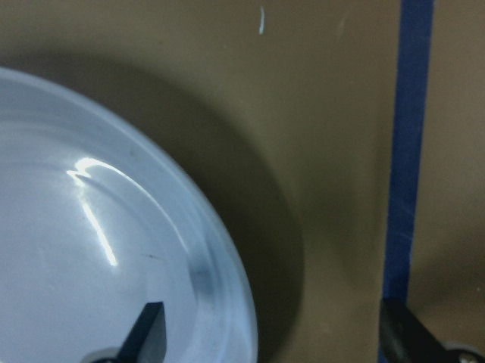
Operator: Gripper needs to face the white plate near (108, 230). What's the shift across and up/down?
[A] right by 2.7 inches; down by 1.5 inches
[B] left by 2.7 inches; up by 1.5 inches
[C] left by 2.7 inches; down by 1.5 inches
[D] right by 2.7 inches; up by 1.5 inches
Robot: B
